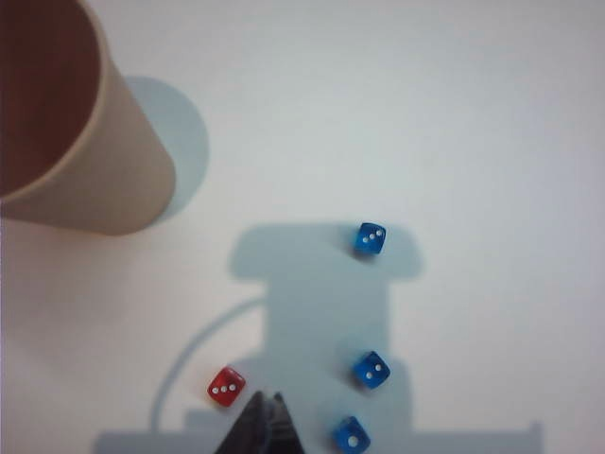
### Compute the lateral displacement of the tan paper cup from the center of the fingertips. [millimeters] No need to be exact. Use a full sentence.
The lateral shift required before the jaws line up with the tan paper cup is 56 mm to the left.

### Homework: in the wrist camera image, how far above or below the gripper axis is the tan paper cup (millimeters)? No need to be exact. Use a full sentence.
On the wrist cam picture, the tan paper cup is away from where the fingers aim, vertically, by 31 mm up.

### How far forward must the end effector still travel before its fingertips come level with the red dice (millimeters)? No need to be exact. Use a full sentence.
Ignoring sideways offset, the red dice is ahead of the fingertips along the gripper's pointing direction by 59 mm.

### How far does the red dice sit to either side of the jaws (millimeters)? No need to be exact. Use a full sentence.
The lateral offset of the red dice from the gripper fingertips is 26 mm to the left.

